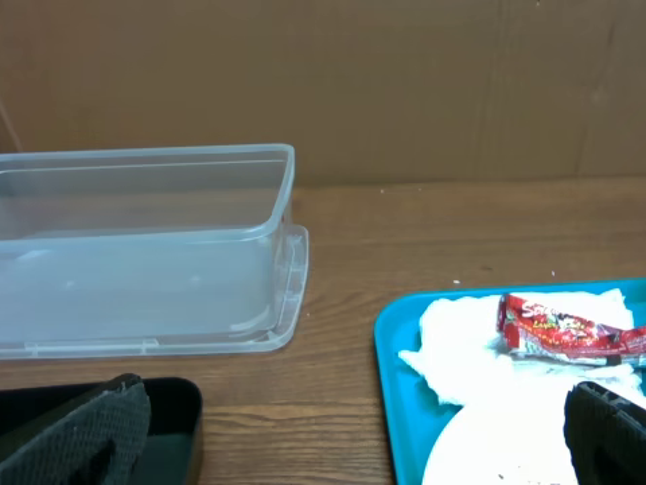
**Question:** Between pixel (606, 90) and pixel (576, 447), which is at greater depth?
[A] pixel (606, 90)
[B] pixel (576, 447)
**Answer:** A

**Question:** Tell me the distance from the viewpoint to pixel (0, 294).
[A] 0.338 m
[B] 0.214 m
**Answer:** A

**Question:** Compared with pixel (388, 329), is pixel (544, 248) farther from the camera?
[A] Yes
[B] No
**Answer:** A

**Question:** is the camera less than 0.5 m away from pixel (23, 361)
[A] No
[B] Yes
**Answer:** B

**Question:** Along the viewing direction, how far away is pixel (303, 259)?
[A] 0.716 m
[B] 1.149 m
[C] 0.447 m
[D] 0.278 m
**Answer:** C

